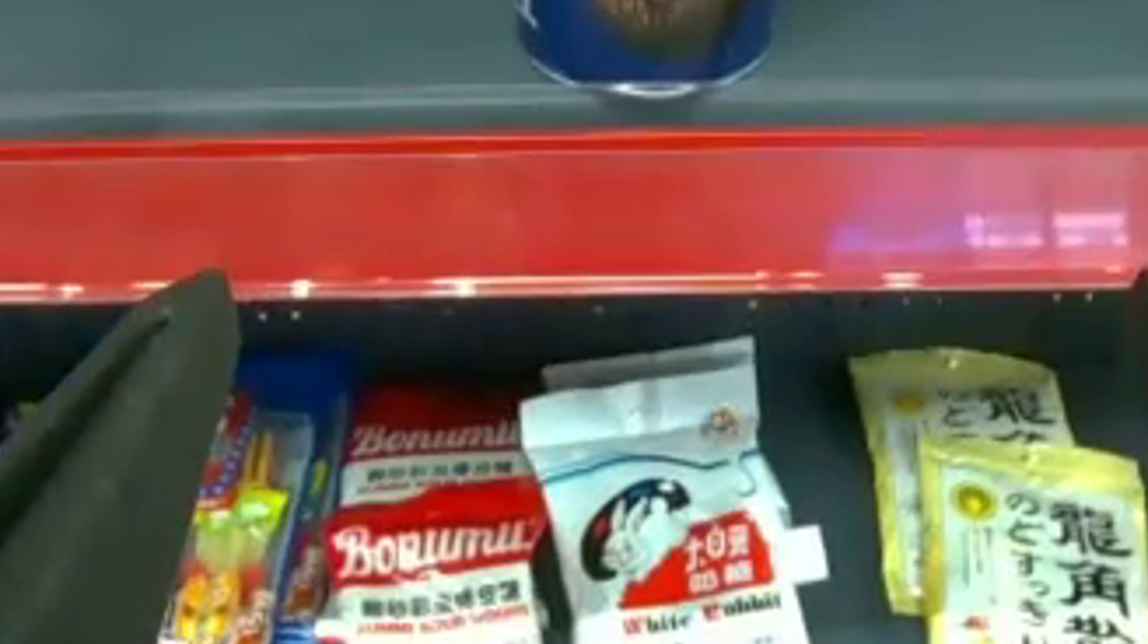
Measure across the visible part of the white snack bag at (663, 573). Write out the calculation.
True size ≈ 14.1 cm
Edge pixels: (569, 589), (818, 548)
Size in pixels = √((818 − 569)² + (589 − 548)²) = 252 px
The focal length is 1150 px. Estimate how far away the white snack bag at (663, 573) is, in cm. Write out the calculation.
Distance = focal length × true size ÷ size in pixels = 1150 × 14.1 ÷ 252 = 64.3 cm
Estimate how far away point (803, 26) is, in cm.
28.9
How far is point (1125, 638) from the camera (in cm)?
61.2
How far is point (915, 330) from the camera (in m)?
0.751
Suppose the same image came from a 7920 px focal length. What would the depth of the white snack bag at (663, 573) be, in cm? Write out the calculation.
Distance = focal length × true size ÷ size in pixels = 7920 × 14.1 ÷ 252 = 443.1 cm
